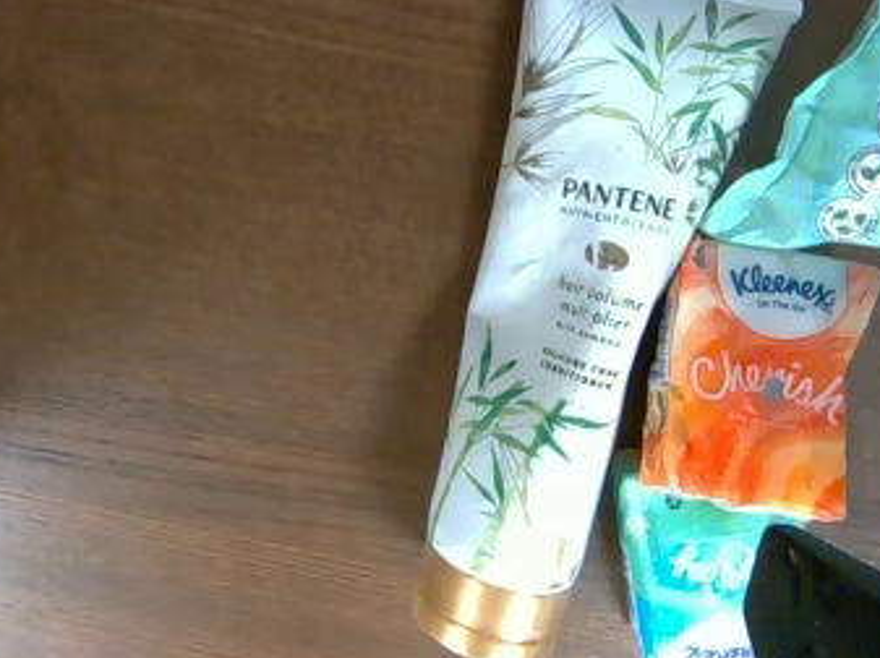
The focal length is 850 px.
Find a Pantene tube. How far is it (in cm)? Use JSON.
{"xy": [651, 43], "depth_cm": 23.4}
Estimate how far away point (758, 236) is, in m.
0.241
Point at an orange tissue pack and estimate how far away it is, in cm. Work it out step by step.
Pixel: (766, 317)
Opposite edges: (737, 508), (779, 250)
Size in pixels = √((779 − 737)² + (508 − 250)²) = 261 px
Real size ≈ 7.4 cm
Depth = focal length × real size ÷ size in pixels = 850 × 7.4 ÷ 261 = 24.1 cm
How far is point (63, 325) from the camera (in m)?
0.302
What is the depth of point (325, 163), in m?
0.275
